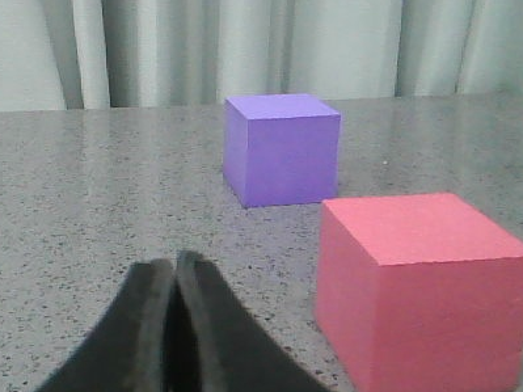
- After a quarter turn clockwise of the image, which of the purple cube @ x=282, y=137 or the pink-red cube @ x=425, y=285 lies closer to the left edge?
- the pink-red cube
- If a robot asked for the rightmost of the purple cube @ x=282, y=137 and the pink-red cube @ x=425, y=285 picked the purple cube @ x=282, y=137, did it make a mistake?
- yes
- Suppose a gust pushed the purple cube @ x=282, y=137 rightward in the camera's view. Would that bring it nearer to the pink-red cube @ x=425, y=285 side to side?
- yes
